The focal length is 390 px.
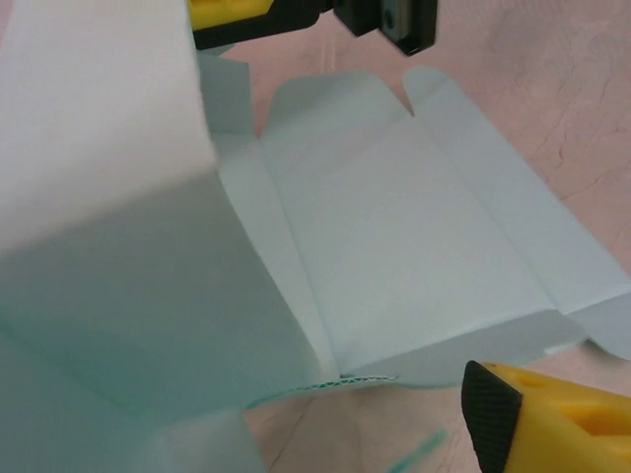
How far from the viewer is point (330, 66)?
307mm

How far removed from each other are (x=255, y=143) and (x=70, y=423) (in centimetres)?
20.7

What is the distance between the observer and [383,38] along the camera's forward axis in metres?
0.334

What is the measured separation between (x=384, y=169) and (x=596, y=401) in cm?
17.4

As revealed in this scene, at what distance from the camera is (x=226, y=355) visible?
0.065 metres

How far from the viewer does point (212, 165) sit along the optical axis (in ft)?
0.152

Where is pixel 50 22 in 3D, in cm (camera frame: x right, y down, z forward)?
(-5.1, -4.3, 7.6)

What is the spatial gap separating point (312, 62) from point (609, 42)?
249mm

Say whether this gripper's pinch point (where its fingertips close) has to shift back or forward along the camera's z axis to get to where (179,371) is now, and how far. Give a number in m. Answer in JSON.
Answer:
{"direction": "back", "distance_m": 0.027}

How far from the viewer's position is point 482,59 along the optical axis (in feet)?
1.012

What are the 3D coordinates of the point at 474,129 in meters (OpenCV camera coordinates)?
(0.107, -0.071, 0.251)

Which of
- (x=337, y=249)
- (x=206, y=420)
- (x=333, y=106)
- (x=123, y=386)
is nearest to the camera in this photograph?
(x=123, y=386)

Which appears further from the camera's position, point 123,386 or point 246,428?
point 246,428

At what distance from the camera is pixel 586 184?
0.713 ft

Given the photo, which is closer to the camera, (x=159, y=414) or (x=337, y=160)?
(x=159, y=414)

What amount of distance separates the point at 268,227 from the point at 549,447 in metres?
0.159

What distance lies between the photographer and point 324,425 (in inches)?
5.64

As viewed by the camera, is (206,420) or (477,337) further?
(477,337)

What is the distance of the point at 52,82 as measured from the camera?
63 mm

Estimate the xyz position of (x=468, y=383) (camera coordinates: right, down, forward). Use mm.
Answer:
(37, 34, 90)

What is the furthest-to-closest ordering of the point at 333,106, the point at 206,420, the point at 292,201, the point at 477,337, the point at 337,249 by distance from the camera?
1. the point at 333,106
2. the point at 292,201
3. the point at 337,249
4. the point at 477,337
5. the point at 206,420

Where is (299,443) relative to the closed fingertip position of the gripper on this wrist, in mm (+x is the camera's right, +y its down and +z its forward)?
(-5, 39, 47)

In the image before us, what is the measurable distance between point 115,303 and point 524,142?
0.259 m

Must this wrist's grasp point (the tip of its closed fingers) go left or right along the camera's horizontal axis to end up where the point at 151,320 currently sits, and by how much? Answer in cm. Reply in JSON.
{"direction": "left", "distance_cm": 2.4}

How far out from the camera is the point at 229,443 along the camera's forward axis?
13.8 centimetres

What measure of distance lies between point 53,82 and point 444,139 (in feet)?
0.737

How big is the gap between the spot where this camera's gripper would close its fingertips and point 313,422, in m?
0.061
